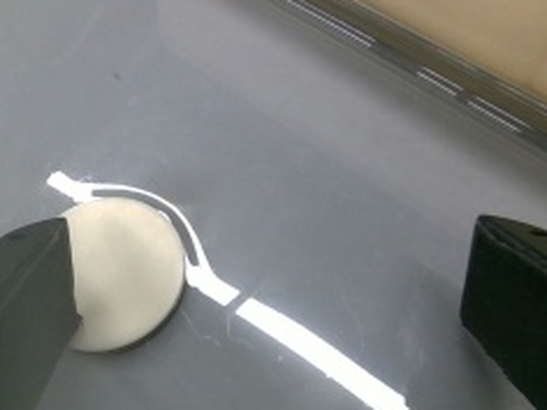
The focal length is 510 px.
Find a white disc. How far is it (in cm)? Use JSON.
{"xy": [121, 274], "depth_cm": 10.9}
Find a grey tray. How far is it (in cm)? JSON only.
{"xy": [383, 86], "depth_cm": 13.5}
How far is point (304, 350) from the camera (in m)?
0.10
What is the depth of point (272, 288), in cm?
11.0
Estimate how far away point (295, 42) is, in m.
0.14
